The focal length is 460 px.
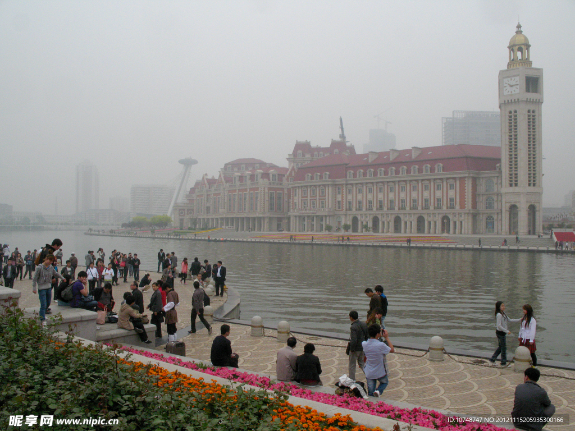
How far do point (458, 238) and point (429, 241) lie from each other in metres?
4.03

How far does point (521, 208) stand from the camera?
217 feet

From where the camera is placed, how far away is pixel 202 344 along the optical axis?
12750 millimetres

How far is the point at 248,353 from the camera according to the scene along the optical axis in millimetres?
11703

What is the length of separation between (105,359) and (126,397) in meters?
1.47

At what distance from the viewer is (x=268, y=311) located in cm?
1931

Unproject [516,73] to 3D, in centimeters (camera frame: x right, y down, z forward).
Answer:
(3377, -2092, 6725)

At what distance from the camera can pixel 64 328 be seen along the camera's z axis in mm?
10039

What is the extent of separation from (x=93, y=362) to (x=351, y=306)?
14794 mm

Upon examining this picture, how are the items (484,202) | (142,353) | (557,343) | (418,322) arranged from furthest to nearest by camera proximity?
(484,202) > (418,322) > (557,343) > (142,353)

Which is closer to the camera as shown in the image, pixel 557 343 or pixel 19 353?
pixel 19 353

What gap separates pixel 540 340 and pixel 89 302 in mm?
13538

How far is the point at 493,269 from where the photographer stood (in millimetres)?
33844

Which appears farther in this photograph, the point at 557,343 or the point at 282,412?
the point at 557,343

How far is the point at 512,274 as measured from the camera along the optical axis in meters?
31.0

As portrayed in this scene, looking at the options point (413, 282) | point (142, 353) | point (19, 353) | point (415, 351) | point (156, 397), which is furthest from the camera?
point (413, 282)

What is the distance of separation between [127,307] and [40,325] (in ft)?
9.76

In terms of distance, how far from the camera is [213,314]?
15789 millimetres

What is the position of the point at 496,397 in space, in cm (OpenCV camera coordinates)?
(391, 341, 853)

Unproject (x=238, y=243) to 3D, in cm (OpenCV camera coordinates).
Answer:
(-846, 478, 7844)

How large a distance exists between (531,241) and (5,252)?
184ft

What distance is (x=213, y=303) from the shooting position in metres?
19.0

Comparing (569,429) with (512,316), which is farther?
(512,316)
